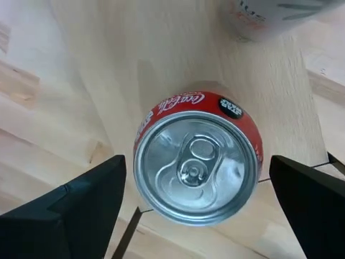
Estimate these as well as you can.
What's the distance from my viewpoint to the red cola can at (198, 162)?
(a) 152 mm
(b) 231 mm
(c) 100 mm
c
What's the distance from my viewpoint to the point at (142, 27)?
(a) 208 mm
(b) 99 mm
a
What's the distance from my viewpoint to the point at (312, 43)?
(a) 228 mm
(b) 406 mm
a
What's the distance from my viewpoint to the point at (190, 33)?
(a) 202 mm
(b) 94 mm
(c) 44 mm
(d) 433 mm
a
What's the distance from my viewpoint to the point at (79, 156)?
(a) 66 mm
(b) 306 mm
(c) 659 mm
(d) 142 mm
b
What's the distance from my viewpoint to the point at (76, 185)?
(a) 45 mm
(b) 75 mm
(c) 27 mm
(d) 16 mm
b
